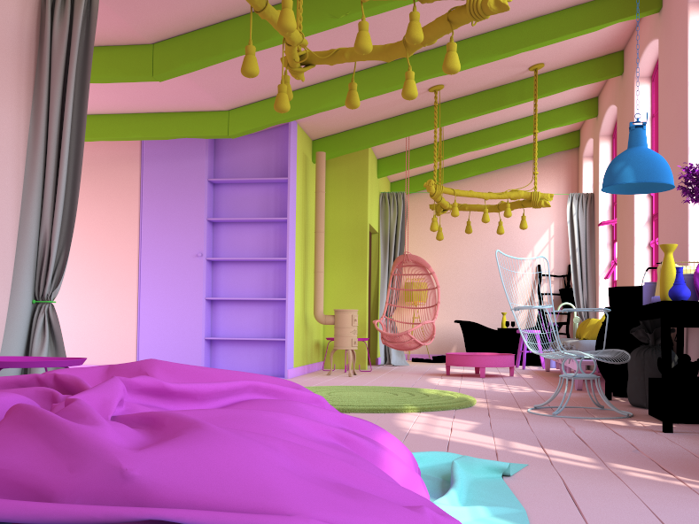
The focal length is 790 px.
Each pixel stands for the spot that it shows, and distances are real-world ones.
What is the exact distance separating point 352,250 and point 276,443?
940cm

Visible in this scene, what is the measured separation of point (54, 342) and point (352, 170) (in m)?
7.16

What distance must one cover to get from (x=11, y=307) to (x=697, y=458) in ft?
12.5

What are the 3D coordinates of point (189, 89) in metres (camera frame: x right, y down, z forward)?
(-1.58, -1.69, 7.83)

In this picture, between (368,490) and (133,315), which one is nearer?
(368,490)

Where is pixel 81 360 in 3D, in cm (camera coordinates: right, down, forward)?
(-131, 48, 383)

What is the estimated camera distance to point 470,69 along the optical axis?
923 cm

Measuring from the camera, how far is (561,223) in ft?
46.0

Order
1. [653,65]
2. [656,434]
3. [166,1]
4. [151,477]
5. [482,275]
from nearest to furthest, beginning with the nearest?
[151,477], [656,434], [166,1], [653,65], [482,275]

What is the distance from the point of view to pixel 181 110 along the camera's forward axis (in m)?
8.57

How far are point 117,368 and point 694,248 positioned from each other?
18.2ft

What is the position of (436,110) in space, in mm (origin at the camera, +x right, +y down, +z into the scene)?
(1047, -1827, 9552)

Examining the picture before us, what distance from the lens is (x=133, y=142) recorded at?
31.4 ft

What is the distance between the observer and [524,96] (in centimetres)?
1010

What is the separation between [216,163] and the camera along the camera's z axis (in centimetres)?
962

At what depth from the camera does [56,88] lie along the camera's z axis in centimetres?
473

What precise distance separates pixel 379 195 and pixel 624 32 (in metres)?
4.68

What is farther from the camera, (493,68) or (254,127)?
(493,68)

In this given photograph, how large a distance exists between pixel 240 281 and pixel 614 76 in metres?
5.37

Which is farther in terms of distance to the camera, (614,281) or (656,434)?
(614,281)

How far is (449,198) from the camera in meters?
14.4

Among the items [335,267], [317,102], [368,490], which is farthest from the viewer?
[335,267]

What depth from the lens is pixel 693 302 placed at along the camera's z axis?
4822mm
